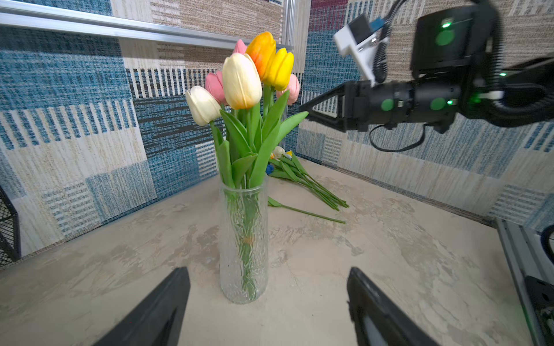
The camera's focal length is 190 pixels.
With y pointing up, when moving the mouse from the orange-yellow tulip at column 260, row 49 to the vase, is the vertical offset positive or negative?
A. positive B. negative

B

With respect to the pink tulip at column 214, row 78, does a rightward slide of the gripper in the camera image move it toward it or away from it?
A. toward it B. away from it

B

